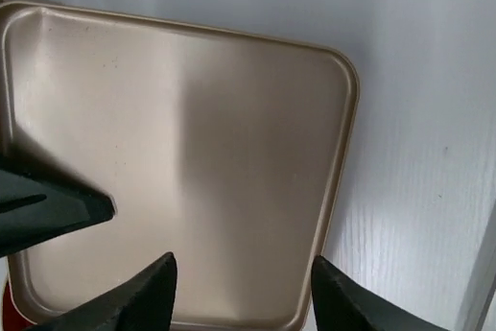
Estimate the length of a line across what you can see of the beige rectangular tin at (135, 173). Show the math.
Real span ≈ 17.3 cm
Opposite edges: (23, 160), (334, 198)
Apparent span = sqrt((334 - 23)^2 + (198 - 160)^2) = 313 px
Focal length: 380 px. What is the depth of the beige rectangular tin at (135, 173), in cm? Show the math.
Depth = focal length * real span / apparent span = 380 * 17.3 / 313 = 21.0 cm
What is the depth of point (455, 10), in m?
0.21
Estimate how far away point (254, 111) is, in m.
0.20
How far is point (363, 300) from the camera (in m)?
0.10
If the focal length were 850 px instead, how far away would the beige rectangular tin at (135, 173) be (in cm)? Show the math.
Depth = focal length * real span / apparent span = 850 * 17.3 / 313 = 47.0 cm
